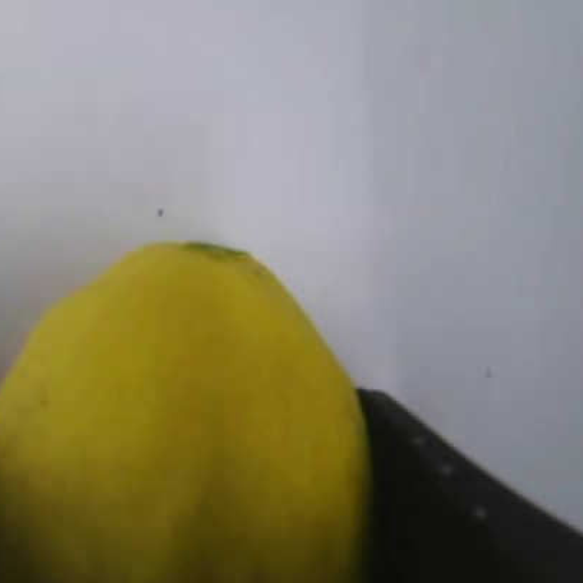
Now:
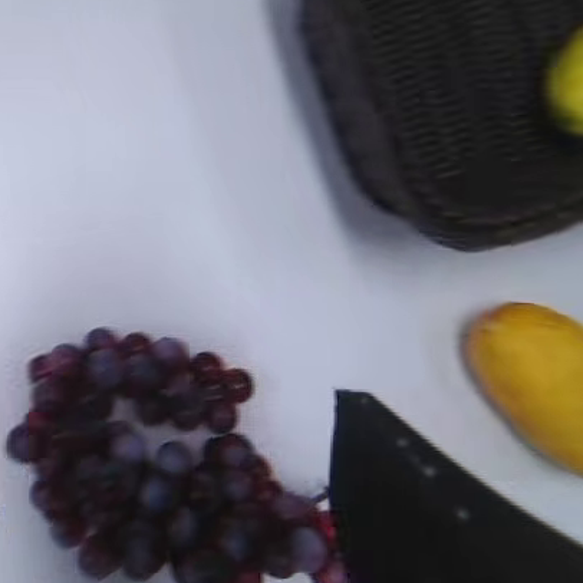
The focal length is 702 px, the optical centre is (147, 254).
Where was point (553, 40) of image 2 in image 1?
out of view
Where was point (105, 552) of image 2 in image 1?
out of view
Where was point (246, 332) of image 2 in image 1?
out of view
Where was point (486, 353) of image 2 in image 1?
out of view
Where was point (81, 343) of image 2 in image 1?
out of view
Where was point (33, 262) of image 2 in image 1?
out of view
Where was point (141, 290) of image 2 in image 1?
out of view
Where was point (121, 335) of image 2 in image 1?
out of view
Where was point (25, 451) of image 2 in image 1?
out of view
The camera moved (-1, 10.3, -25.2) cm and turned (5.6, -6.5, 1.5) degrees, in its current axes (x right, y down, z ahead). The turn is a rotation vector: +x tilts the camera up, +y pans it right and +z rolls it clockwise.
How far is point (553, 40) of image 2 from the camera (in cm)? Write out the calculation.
Match in image 1: out of view, so can't triangulate
Estimated depth ≈ 39.6 cm
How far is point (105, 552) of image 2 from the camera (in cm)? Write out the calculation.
Match in image 1: out of view, so can't triangulate
Estimated depth ≈ 32.1 cm
